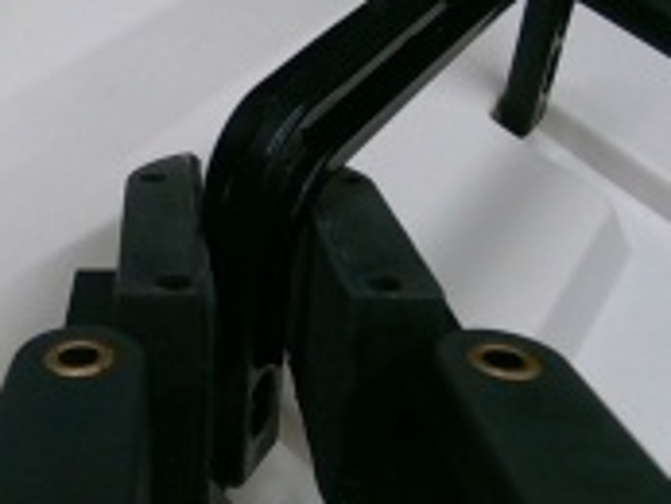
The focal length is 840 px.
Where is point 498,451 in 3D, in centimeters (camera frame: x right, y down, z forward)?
(1.1, 1.4, 6.6)

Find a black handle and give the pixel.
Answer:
(385, 63)

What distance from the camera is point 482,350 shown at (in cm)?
7.8

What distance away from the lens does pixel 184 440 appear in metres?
0.08

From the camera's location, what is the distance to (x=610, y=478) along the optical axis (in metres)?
0.06

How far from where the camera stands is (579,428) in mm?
69

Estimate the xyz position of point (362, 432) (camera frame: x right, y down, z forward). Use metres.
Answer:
(0.002, 0.017, 0.083)

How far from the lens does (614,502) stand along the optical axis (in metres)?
0.06

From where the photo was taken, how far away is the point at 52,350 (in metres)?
0.07

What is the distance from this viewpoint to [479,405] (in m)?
0.07

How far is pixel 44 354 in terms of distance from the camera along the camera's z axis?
7.0cm
